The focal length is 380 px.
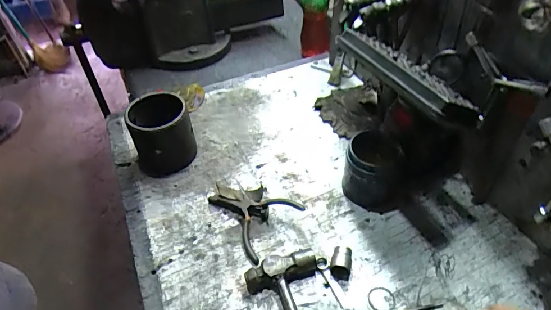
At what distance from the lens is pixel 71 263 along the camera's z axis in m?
1.50

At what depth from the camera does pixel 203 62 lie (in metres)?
0.97

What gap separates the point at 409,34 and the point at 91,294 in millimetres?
1381

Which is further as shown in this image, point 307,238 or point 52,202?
point 52,202

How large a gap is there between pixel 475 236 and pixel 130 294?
48.11 inches

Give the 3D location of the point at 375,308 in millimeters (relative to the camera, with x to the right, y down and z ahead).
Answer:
(141, 215, 541)

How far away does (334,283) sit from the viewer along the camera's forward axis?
56.8 centimetres

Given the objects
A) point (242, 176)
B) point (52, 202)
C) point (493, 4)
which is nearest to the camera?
point (493, 4)

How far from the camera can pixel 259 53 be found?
1093 millimetres

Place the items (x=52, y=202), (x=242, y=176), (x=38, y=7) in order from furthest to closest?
(x=38, y=7) > (x=52, y=202) > (x=242, y=176)

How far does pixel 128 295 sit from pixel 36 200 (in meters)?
0.66

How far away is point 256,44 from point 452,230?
72.4 cm

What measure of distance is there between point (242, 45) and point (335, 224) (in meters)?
0.61

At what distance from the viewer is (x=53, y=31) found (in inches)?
84.22

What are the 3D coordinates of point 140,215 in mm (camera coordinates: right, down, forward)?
(-233, 104, 661)

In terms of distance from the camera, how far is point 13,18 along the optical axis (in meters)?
1.98

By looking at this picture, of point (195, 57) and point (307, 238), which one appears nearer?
point (307, 238)

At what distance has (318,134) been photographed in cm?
79.9

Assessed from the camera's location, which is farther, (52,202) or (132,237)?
(52,202)

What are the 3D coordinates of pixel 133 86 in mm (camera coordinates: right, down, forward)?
(-330, -159, 894)

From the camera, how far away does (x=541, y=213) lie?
1.501ft

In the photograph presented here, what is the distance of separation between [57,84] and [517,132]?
2195 mm

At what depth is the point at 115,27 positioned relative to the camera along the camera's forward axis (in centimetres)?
87.9
